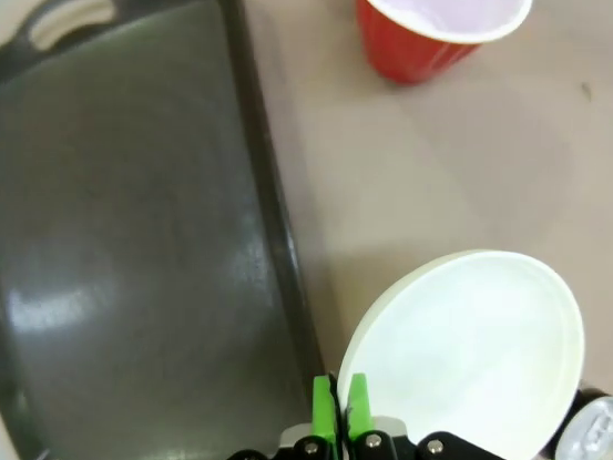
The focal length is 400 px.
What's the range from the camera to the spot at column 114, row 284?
26.7 centimetres, roughly.
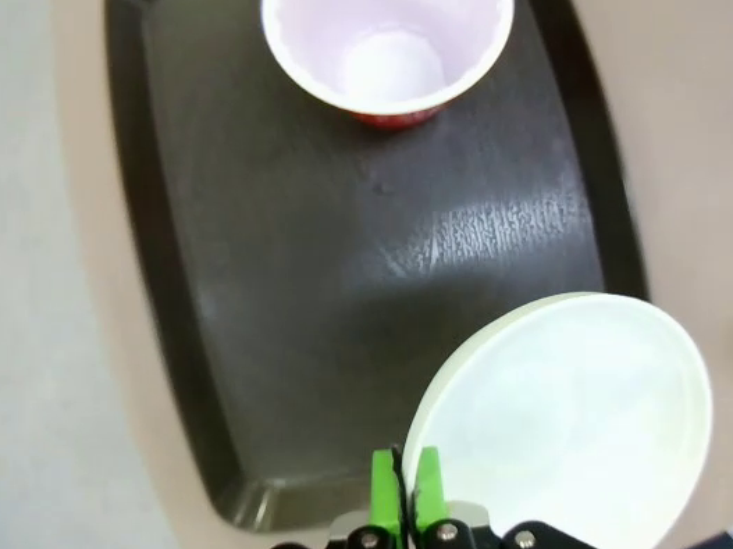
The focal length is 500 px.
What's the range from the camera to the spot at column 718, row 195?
27.4 centimetres, roughly.
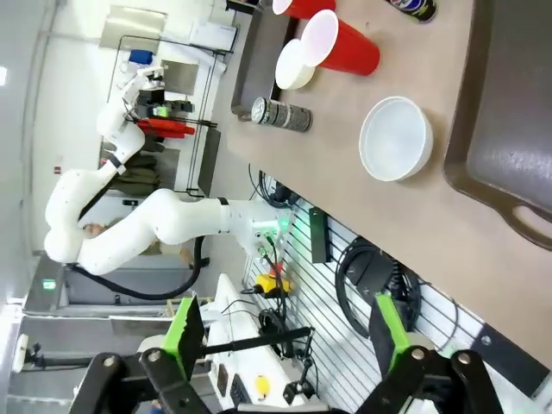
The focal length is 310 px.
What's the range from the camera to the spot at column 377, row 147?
43.2 centimetres, roughly.
